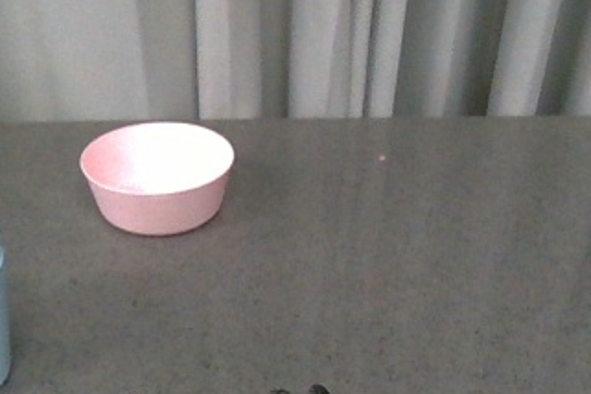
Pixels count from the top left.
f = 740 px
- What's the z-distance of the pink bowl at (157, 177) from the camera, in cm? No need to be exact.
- 63 cm, roughly.
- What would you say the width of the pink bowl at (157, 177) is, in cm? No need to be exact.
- roughly 11 cm
